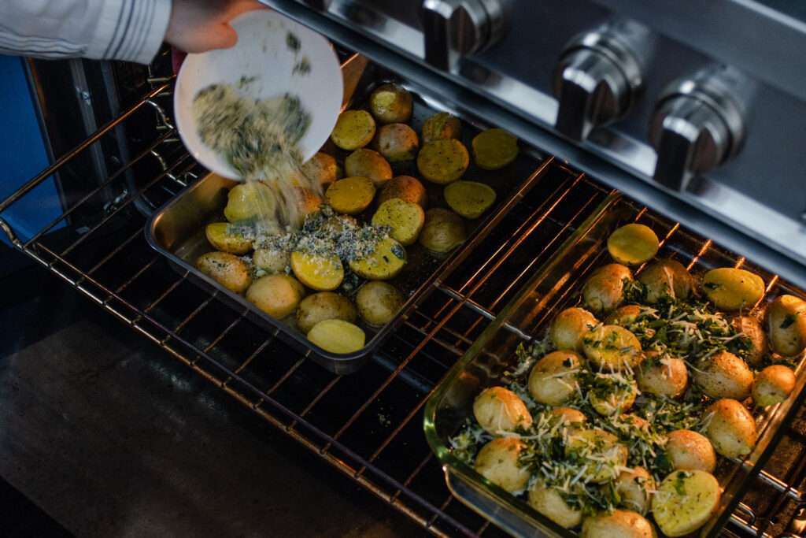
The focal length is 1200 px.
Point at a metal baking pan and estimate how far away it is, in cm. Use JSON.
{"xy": [419, 267], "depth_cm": 105.0}
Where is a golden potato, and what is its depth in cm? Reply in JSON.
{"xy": [324, 309], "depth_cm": 98.7}
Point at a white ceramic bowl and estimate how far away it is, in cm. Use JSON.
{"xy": [267, 82], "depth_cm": 90.3}
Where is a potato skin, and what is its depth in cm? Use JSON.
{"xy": [500, 410], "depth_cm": 85.2}
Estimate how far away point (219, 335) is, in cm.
100.7
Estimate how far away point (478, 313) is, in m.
1.000
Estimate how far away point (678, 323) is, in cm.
90.4
